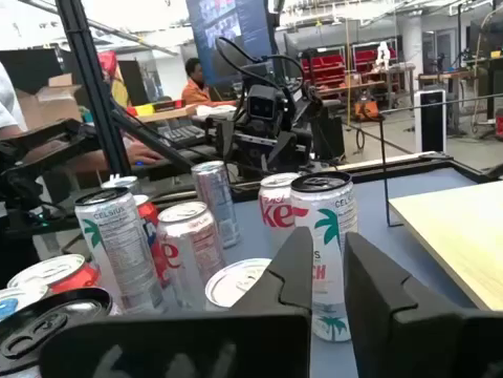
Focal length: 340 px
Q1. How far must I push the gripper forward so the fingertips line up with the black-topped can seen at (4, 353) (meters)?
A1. about 0.046 meters

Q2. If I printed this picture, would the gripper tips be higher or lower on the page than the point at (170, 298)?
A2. higher

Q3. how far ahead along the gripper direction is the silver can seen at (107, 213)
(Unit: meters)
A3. about 0.202 meters

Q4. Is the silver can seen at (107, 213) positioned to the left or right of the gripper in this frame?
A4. left

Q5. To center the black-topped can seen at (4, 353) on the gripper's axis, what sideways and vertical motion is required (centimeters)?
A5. 17.3 centimeters to the left, 9.3 centimeters down

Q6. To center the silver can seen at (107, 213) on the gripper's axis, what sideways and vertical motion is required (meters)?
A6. 0.198 meters to the left, 0.080 meters down

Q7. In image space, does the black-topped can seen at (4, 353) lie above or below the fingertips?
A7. below

